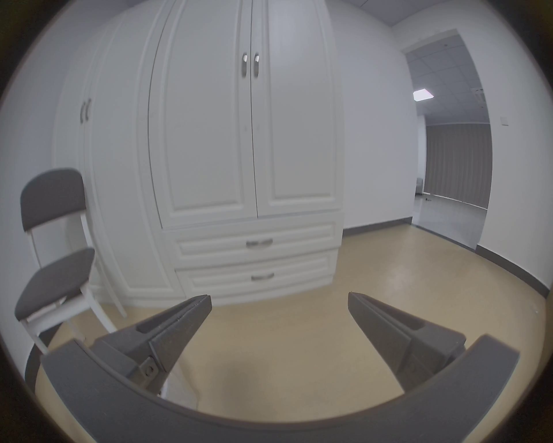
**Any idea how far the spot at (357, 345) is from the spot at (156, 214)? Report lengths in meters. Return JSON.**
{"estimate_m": 0.948}

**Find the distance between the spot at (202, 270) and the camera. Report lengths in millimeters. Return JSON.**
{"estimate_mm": 602}

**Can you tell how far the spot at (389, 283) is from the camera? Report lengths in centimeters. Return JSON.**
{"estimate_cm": 74.4}

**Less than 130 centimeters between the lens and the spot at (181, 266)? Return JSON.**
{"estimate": true}

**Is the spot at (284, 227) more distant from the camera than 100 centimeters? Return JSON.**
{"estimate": false}

